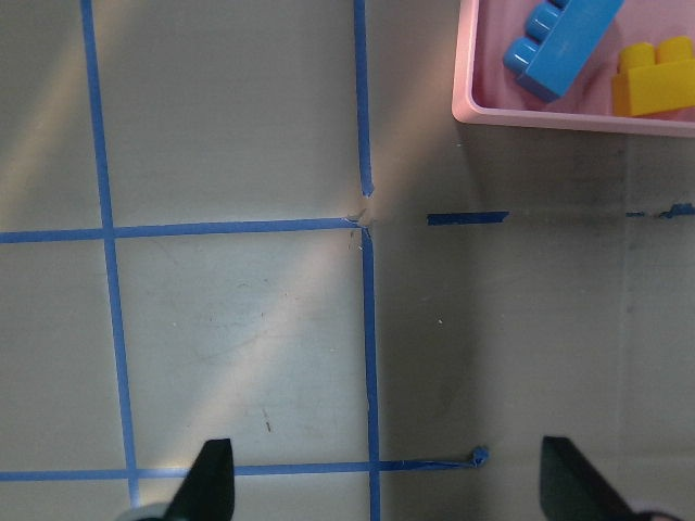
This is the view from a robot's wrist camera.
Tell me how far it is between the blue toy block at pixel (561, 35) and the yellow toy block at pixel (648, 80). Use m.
0.084 m
